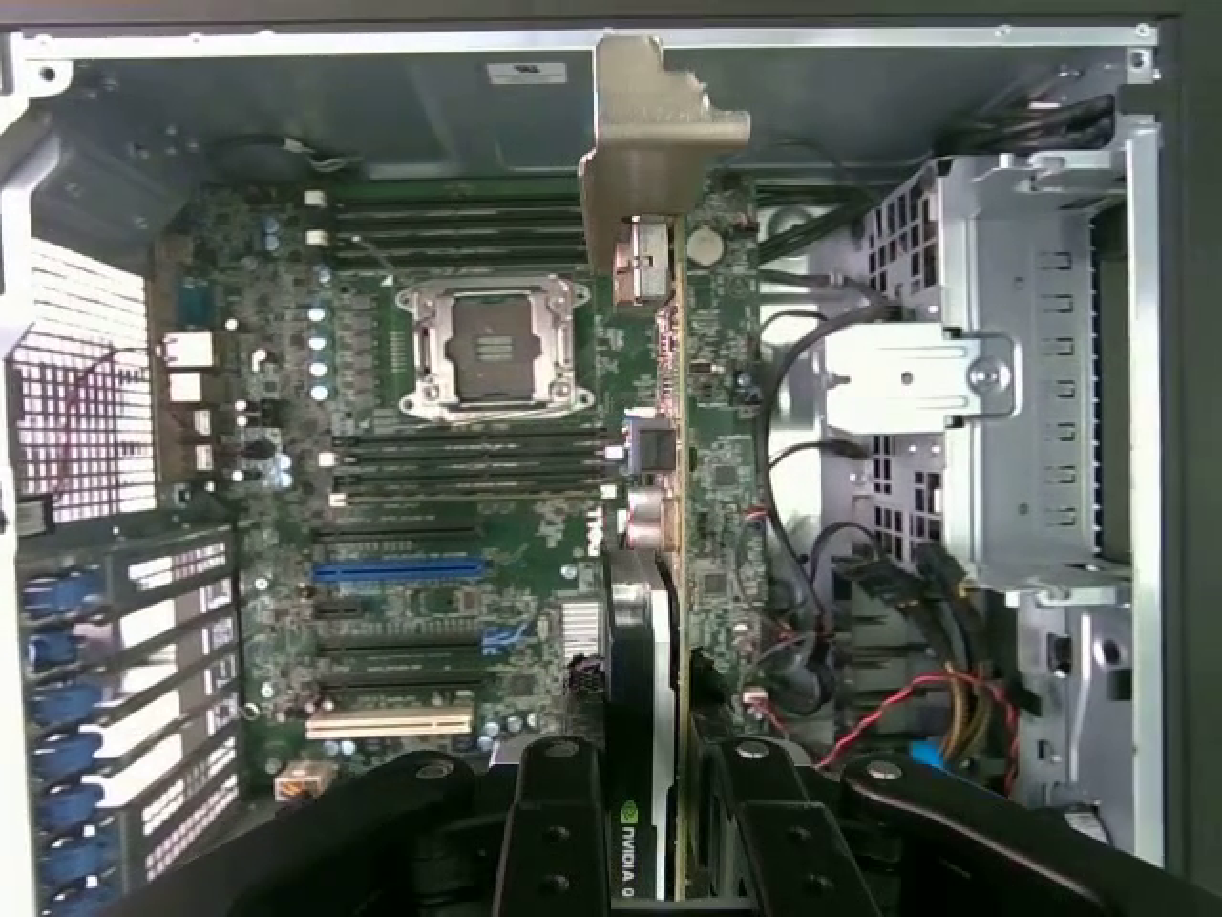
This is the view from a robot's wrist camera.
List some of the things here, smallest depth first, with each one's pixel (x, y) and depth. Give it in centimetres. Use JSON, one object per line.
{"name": "black cable", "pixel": [879, 308], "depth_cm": 34.7}
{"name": "black RAM slot", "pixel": [344, 211], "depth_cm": 39.2}
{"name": "black RAM slot", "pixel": [365, 226], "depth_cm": 39.4}
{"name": "black RAM slot", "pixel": [426, 235], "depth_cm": 39.7}
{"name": "black RAM slot", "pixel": [537, 256], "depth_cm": 40.0}
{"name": "black RAM slot", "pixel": [415, 436], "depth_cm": 40.0}
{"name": "black RAM slot", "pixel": [432, 453], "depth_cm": 40.1}
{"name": "black RAM slot", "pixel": [415, 474], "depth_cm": 40.1}
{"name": "black RAM slot", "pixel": [407, 490], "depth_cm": 40.2}
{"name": "blue PCIe slot", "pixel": [403, 570], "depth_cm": 40.2}
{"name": "black RAM slot", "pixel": [340, 644], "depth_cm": 40.4}
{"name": "green motherboard", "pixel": [405, 583], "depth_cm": 40.5}
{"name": "black RAM slot", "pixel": [449, 679], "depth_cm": 40.6}
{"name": "black cable", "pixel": [808, 281], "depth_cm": 42.0}
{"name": "black cable", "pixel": [848, 449], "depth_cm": 42.1}

